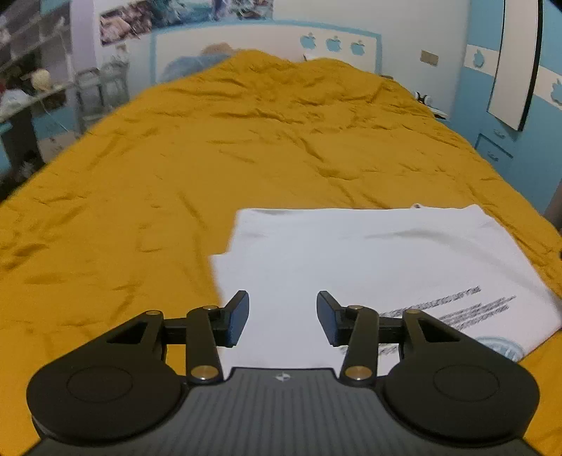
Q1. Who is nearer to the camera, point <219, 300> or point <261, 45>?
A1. Point <219, 300>.

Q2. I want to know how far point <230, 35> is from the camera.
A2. 129.1 centimetres.

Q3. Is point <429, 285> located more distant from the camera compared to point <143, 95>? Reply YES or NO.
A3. NO.

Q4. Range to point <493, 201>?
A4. 47.0 centimetres.

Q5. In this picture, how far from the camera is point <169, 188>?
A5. 44.7 centimetres.

